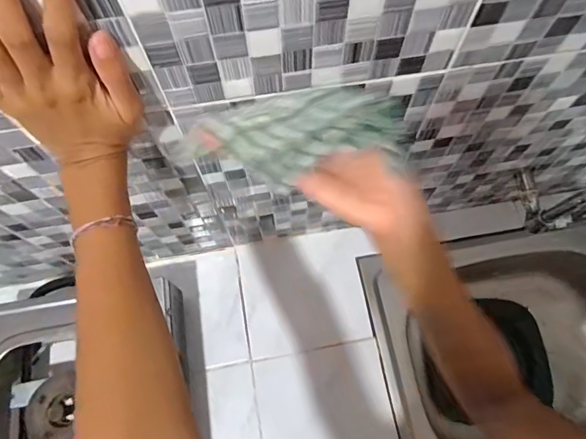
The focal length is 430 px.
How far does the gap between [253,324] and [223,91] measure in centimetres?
42.7

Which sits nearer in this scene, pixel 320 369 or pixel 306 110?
pixel 306 110

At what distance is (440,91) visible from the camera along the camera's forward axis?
1.368ft

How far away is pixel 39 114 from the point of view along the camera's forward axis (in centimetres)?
31.8

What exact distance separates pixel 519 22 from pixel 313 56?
6.63 inches

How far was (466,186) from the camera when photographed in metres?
0.667

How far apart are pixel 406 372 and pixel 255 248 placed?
1.019 feet

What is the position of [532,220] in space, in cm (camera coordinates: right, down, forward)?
(34.6, 0.1, 61.5)

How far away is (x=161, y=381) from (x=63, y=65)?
21.1 cm

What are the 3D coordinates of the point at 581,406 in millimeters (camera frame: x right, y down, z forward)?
(497, 321, 737)

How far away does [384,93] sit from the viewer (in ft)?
1.308

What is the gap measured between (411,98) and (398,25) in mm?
101

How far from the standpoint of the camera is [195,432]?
26.3 cm

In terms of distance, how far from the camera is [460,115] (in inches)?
18.27

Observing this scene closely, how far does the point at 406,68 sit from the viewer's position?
0.377 meters

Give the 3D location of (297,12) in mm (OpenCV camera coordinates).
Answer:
(4, -145, 301)

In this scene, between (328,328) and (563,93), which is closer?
(563,93)

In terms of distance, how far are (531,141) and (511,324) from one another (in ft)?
1.323

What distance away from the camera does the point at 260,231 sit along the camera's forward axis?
2.270 ft

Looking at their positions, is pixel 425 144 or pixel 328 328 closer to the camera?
pixel 425 144

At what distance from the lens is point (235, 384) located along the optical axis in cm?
65.7

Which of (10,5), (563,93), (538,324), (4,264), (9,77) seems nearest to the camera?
(10,5)

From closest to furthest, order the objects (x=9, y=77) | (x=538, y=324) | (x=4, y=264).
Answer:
(x=9, y=77)
(x=4, y=264)
(x=538, y=324)
